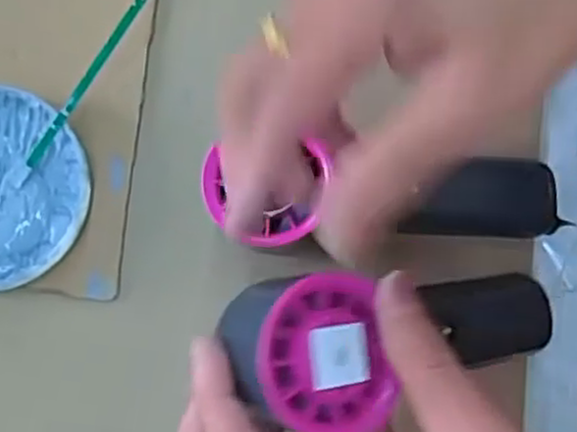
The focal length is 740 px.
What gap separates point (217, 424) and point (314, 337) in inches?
1.73

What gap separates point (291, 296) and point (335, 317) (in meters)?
0.017

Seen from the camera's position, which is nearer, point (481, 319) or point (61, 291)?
point (481, 319)

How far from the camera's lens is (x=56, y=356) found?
36.3 cm

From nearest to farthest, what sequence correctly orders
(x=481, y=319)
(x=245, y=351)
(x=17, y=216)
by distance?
(x=245, y=351) < (x=481, y=319) < (x=17, y=216)

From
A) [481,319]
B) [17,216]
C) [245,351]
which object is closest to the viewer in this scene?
[245,351]

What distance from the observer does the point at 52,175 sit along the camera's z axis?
36.3cm

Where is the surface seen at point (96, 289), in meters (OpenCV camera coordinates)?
(-0.094, 0.036, 0.357)

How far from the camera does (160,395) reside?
369 millimetres

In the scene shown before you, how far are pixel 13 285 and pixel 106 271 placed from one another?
0.146ft

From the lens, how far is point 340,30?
9.14 inches

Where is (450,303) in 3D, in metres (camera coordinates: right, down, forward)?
(0.068, 0.037, 0.315)

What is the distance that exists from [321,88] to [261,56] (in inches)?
1.10

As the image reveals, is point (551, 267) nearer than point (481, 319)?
No

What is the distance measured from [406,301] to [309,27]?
0.100 m

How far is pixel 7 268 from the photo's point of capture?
1.155ft

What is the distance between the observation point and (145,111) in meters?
0.375

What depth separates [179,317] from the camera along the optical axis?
0.376 meters

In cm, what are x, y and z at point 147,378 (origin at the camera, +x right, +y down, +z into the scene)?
(-7.1, 8.1, 36.9)

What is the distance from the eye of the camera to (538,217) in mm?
349

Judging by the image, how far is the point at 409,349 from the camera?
254 millimetres

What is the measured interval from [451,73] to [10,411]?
0.265 m

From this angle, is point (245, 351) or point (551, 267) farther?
point (551, 267)
